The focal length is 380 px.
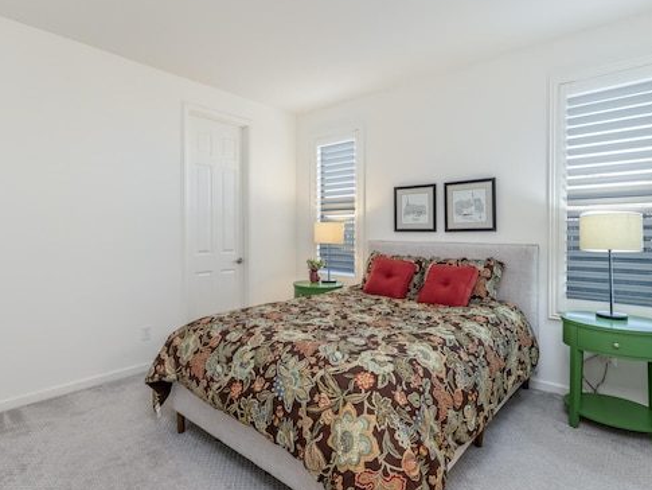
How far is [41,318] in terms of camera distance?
9.20 ft

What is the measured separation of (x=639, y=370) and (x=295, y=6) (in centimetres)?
328

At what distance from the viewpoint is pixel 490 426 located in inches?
91.4

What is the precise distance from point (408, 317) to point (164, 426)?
1.67 meters

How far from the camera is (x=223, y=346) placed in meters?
1.97

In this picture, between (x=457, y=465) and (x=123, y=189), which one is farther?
(x=123, y=189)

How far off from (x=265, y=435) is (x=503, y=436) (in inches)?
57.8

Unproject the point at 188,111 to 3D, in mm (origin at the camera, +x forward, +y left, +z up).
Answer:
(3627, 1295, 1270)

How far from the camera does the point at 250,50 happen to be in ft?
9.94

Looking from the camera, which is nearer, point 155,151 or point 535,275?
point 535,275

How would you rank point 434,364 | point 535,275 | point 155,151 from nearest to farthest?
point 434,364, point 535,275, point 155,151

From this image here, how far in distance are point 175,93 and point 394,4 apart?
2.15 m

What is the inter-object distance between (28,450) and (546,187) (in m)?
3.74

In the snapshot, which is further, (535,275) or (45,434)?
(535,275)

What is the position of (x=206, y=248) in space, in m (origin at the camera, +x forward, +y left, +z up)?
(3.85, 1.20, -0.03)

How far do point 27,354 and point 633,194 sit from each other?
4.33m

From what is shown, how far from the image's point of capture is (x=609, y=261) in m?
2.26

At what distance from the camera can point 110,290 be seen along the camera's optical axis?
315cm

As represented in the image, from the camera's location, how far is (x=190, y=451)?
2.11 m

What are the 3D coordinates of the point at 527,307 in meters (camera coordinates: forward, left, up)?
(2.83, -1.55, -0.48)

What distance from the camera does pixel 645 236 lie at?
2.42 meters

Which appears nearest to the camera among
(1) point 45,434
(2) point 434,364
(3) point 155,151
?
(2) point 434,364

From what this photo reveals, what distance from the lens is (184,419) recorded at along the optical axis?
2325 millimetres
